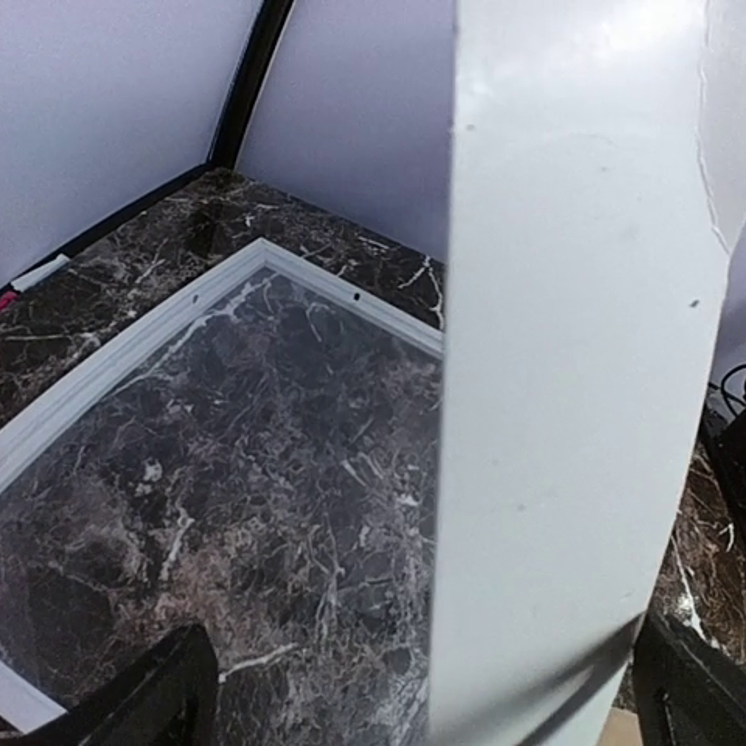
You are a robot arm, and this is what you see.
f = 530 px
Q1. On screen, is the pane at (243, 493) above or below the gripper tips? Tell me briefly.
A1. In the image, the pane at (243, 493) is above the gripper tips.

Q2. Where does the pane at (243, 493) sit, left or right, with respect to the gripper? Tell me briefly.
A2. Looks like left.

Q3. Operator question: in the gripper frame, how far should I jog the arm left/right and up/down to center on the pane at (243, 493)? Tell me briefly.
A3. You'd move 10.3 centimeters to the left and 9.7 centimeters down.

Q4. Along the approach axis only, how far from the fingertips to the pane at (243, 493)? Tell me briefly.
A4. I'd say 18.0 centimeters.

